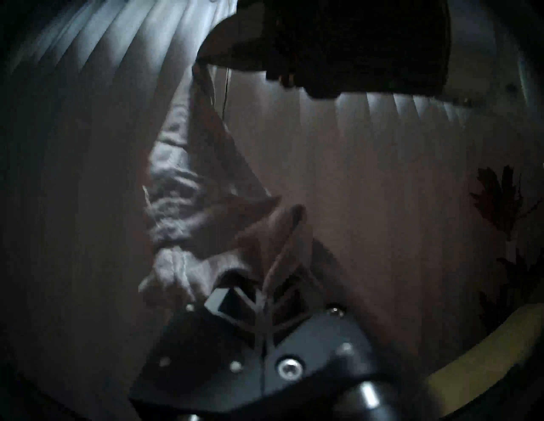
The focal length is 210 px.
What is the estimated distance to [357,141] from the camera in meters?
1.11

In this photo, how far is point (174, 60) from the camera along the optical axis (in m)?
0.95

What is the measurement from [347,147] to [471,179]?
1088mm

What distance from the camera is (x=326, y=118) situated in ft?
3.68

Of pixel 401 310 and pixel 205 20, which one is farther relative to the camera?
pixel 205 20

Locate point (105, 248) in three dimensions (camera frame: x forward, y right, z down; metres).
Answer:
(0.709, -0.613, 0.148)

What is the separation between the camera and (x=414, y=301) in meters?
0.95

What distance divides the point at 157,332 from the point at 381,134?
4.807 feet

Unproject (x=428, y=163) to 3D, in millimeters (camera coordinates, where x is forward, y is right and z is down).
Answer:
(1165, 1001, -287)

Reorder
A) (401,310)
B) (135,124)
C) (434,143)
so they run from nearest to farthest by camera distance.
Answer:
(135,124) → (401,310) → (434,143)

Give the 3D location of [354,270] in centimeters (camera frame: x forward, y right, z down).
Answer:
(96.3, 41.7, 29.5)

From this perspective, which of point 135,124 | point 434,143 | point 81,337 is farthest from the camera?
point 434,143

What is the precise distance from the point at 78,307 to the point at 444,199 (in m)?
1.92

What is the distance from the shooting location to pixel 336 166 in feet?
3.48

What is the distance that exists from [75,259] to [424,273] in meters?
1.59

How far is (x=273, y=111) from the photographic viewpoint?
104.2 centimetres

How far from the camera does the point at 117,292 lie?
690mm

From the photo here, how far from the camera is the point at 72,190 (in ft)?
2.30

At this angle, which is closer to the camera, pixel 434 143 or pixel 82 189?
pixel 82 189

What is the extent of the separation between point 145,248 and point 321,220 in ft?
2.50

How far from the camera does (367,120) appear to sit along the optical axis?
1161 millimetres

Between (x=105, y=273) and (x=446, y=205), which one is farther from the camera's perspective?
(x=446, y=205)

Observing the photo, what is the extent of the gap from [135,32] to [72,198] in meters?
1.02
